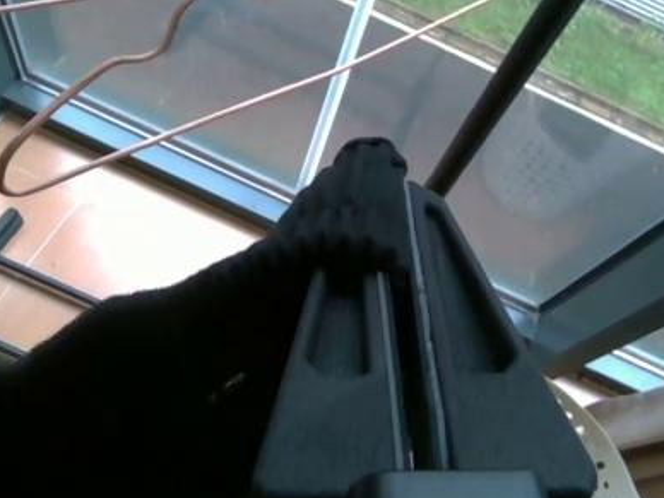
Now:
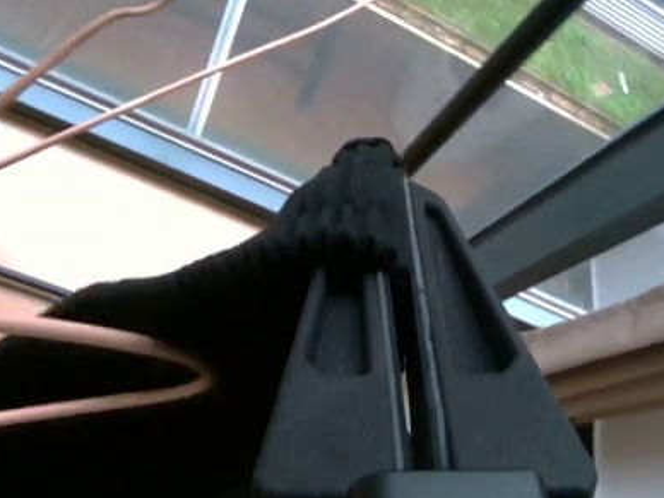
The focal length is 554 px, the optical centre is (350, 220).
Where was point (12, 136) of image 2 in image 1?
[127, 187]
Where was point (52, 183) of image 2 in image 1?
[156, 229]
